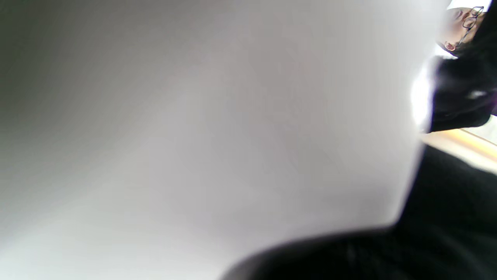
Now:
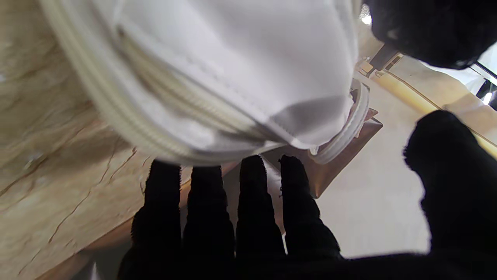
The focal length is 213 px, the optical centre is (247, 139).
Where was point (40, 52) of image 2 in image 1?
out of view
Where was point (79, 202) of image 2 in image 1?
out of view
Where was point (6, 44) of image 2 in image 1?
out of view
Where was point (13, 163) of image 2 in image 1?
out of view
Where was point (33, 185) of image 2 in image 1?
out of view
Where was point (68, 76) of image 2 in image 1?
out of view
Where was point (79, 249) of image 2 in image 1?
out of view
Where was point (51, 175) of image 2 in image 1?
out of view
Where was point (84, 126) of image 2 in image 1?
out of view
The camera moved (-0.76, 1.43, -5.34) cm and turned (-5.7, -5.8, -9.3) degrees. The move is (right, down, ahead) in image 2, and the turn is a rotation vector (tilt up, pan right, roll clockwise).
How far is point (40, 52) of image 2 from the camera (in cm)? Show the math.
In image 1: out of view, so can't triangulate
Estimated depth ≈ 13.0 cm
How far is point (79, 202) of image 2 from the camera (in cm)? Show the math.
In image 1: out of view, so can't triangulate
Estimated depth ≈ 27.2 cm
